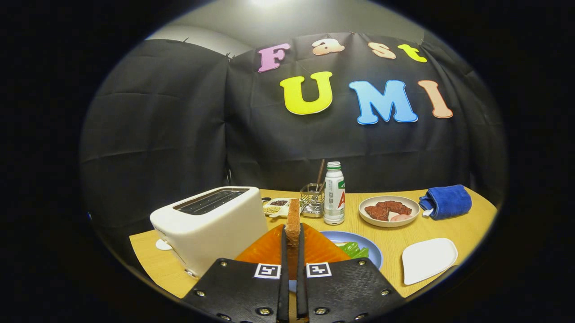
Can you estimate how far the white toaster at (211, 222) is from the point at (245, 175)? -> About 77.4cm.
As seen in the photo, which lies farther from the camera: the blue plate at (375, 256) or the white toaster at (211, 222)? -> The blue plate.
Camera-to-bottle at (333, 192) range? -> About 37.4cm.
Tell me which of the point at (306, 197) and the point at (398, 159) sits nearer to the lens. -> The point at (306, 197).
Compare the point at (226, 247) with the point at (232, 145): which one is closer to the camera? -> The point at (226, 247).
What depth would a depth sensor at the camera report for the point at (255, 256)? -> About 7.6cm.
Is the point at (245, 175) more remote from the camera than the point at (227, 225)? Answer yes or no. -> Yes.
